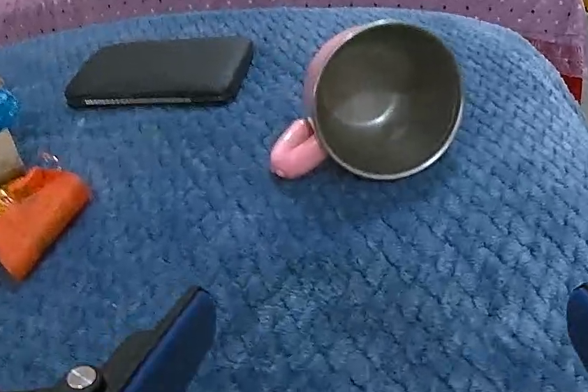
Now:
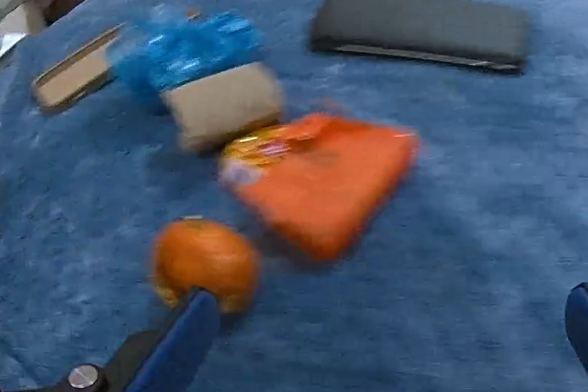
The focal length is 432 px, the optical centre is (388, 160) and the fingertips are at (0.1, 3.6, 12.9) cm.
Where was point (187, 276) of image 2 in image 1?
out of view
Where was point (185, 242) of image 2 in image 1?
out of view
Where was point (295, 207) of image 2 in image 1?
[5, 242]
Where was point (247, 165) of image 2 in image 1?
out of view
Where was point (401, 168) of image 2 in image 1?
[72, 205]
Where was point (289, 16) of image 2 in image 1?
[64, 77]
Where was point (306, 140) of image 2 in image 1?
[21, 189]
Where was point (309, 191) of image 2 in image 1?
[14, 228]
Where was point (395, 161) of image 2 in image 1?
[66, 200]
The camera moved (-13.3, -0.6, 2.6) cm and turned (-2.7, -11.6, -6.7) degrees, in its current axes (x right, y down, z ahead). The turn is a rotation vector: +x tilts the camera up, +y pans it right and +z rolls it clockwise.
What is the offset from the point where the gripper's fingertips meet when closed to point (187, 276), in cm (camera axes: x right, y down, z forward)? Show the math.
In image 1: out of view, so can't triangulate
Estimated depth: about 13.1 cm
Right of the camera: about -6.8 cm
Down from the camera: about 3.9 cm
Offset = (right, down, depth) - fingertips = (-6.8, 3.9, 13.1) - (0.1, 3.6, 12.9) = (-6.9, 0.3, 0.2) cm
If I closed now, would that point be between the fingertips? no
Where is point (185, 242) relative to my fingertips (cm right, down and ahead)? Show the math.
In image 1: out of view, so can't triangulate
Estimated depth: about 13.7 cm
Right of the camera: about -7.1 cm
Down from the camera: about 2.8 cm
Offset = (right, down, depth) - fingertips = (-7.1, 2.8, 13.7) - (0.1, 3.6, 12.9) = (-7.2, -0.8, 0.8) cm
If I closed now, would that point be between the fingertips? no
